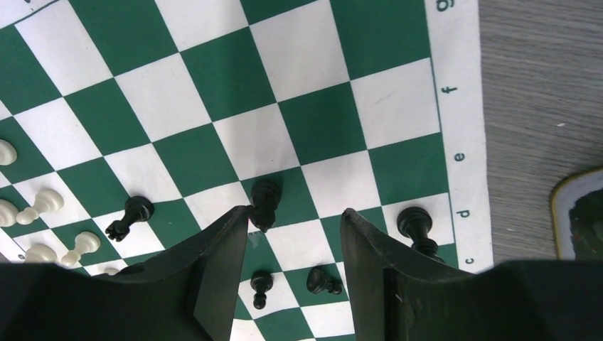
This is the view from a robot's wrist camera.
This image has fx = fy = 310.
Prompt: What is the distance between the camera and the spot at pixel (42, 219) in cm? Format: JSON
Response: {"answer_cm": 20.9}

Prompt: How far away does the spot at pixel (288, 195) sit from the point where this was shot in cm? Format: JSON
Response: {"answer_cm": 18.0}

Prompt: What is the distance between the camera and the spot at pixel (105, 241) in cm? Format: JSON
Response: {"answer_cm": 21.3}

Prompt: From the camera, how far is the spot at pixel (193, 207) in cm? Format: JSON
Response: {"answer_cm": 19.0}

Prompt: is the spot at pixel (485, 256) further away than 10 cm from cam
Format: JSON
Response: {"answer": true}

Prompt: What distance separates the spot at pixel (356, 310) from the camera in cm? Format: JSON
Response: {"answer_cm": 10.9}

